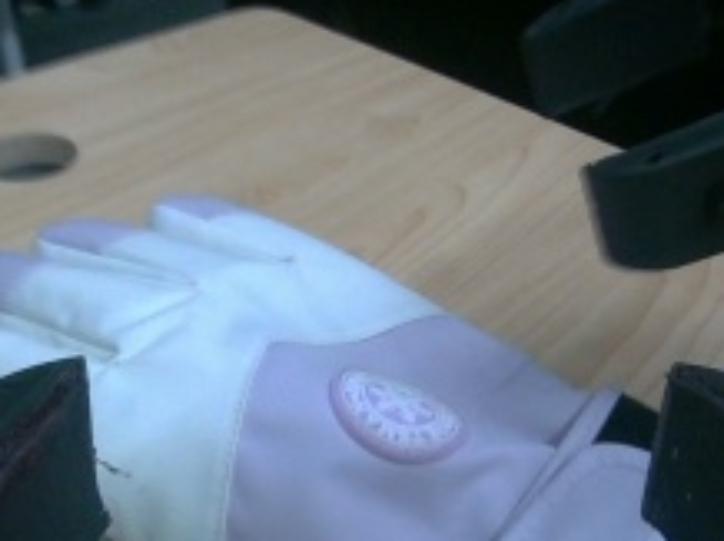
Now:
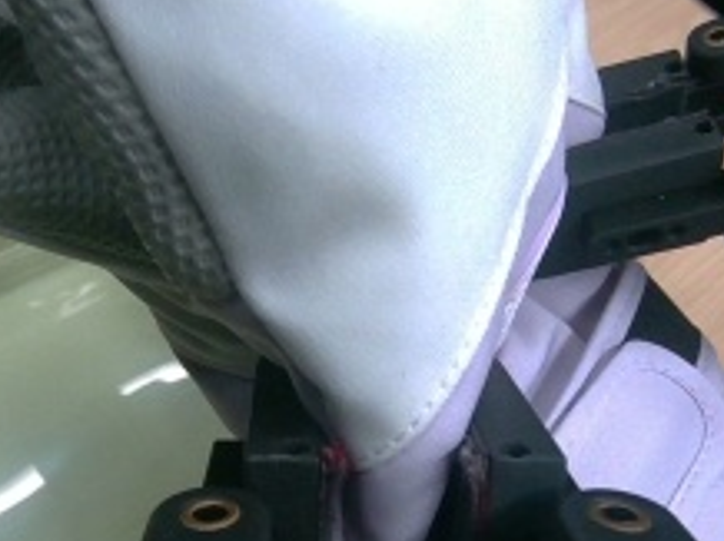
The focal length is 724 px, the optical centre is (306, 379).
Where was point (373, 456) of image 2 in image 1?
moved
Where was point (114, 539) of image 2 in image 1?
out of view
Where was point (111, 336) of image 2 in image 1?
out of view
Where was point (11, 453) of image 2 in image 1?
out of view
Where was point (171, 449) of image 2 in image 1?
out of view
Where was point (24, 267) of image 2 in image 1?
out of view
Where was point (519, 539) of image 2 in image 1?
on the gripper
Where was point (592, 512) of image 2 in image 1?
on the gripper
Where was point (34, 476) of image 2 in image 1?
out of view
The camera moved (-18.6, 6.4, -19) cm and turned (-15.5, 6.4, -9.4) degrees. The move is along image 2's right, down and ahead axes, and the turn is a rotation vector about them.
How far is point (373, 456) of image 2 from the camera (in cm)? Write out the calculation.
Same point in image 1: it moved, so can't triangulate
Estimated depth ≈ 8.0 cm
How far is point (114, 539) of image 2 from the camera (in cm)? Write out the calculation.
Same point in image 1: out of view, so can't triangulate
Estimated depth ≈ 26.9 cm
